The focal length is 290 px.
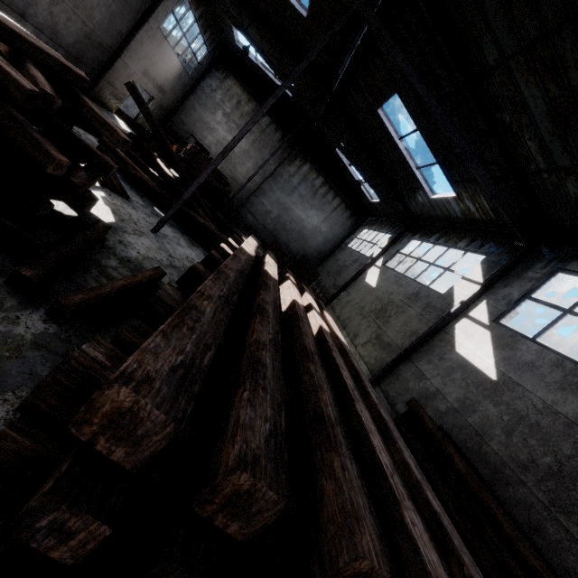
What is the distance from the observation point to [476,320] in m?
8.23

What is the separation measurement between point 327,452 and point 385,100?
12.8m

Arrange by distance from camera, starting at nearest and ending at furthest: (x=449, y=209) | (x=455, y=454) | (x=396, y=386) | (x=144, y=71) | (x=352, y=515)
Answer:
(x=352, y=515) < (x=455, y=454) < (x=396, y=386) < (x=449, y=209) < (x=144, y=71)

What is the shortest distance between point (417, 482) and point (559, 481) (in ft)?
14.9

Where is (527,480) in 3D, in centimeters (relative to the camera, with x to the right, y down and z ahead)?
(412, 329, 498)

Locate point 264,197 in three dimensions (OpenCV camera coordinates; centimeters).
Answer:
(-197, -729, 2297)

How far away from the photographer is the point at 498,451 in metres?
5.59

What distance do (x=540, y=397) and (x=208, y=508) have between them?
23.7 feet

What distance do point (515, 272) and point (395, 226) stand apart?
1032 cm

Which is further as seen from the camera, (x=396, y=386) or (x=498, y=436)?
(x=396, y=386)

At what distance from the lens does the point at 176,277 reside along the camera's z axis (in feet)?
22.0

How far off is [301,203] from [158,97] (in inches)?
463

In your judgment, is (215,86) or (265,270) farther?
(215,86)

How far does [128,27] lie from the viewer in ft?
41.9

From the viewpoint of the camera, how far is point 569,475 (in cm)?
464

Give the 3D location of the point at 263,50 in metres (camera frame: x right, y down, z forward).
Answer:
(-1.20, -11.10, 13.43)

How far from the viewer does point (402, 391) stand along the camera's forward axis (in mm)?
8383

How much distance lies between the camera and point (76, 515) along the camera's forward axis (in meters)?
0.92

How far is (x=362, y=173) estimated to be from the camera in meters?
15.2

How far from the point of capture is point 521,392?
19.8 ft

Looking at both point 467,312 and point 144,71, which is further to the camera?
point 144,71

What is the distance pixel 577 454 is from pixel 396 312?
272 inches

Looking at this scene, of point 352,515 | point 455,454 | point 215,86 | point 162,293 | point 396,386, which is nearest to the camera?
point 352,515
